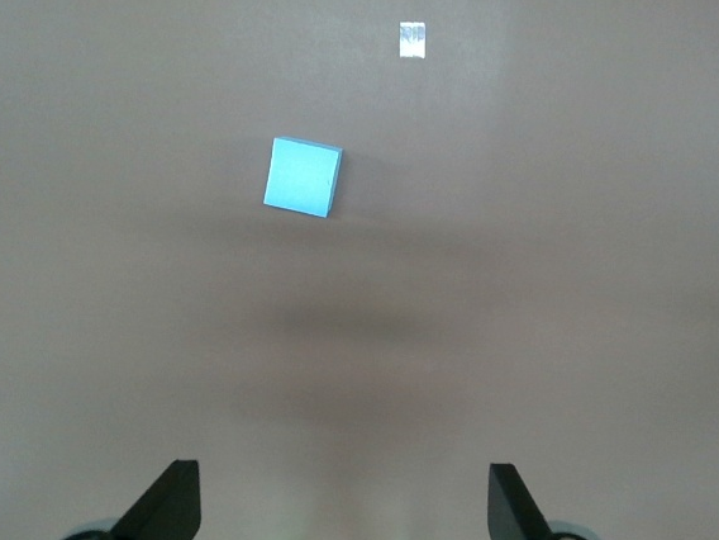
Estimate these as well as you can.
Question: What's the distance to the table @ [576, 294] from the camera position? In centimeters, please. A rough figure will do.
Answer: 54 cm

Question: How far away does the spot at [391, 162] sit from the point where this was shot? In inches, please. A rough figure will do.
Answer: 20 in

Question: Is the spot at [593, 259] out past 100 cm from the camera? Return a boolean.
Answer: false

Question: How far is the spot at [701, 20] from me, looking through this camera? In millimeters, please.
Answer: 460 mm

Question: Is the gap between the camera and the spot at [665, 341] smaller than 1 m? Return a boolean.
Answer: true

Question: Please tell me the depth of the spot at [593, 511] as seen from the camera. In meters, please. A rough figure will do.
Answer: 0.63 m

